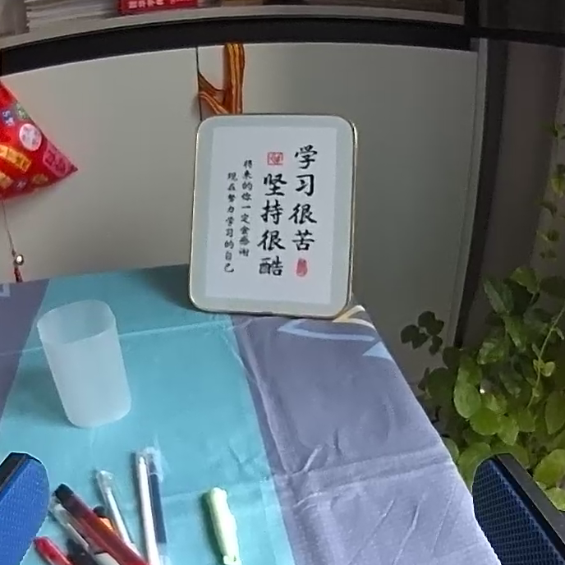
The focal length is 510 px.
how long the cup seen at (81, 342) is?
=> The actual length of the cup seen at (81, 342) is close to 4 in.
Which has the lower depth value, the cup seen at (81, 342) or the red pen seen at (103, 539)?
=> Weighing the cup seen at (81, 342) against the red pen seen at (103, 539) for camera distance, the nearer is the red pen.
